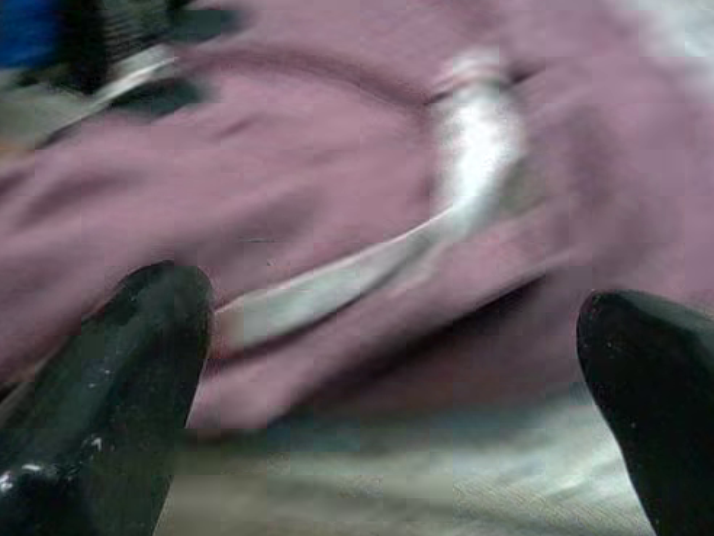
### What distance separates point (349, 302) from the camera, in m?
Approximately 0.152 metres.

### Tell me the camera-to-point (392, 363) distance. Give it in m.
Roughly 0.158 metres.

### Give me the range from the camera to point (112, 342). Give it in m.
Estimated at 0.070 metres.

